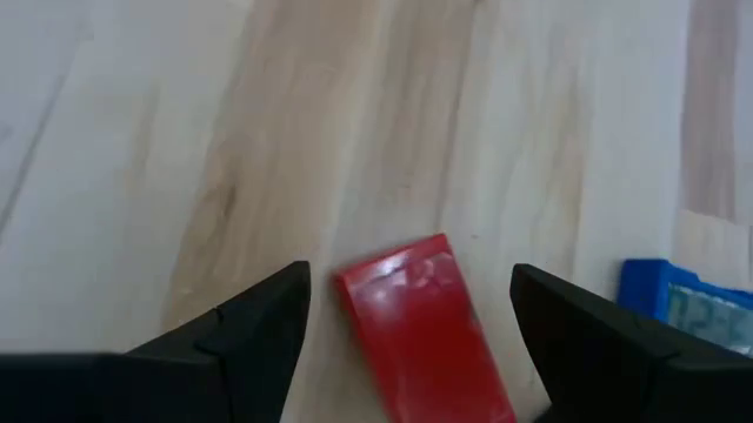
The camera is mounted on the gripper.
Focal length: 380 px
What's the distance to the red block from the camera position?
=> Approximately 11.1 centimetres.
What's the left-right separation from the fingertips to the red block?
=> It's 0.2 centimetres to the right.
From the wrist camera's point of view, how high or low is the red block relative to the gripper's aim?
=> The red block is 1.3 centimetres down.
